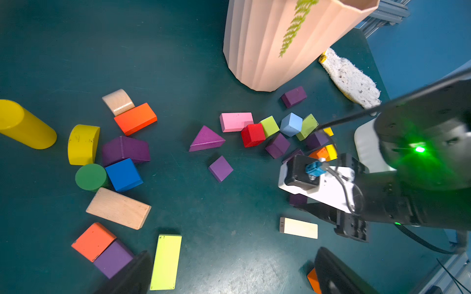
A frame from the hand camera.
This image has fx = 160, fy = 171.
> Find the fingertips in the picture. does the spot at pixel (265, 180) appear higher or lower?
Higher
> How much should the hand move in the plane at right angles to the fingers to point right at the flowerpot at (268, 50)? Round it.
Right by 5 centimetres, then up by 11 centimetres
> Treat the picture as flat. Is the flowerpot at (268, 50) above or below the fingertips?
Above
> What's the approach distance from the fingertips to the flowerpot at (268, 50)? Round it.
22 centimetres
